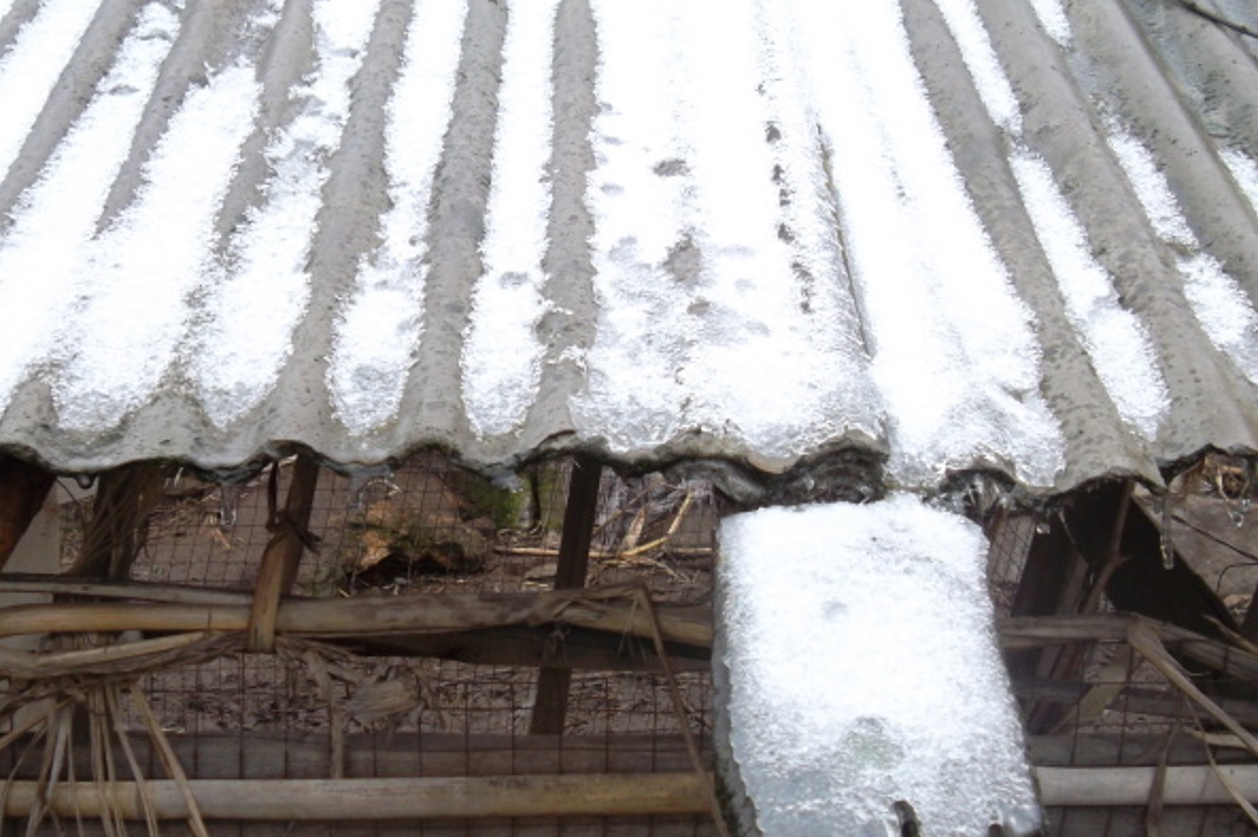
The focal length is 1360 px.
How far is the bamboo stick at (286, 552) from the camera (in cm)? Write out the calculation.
Opposite edges: (313, 459), (252, 652)
True size ≈ 29.5 cm
Apparent size = √((313 - 252)² + (652 - 459)²) = 202 px
Depth = focal length · true size / apparent size = 1360 · 29.5 / 202 = 198.6 cm
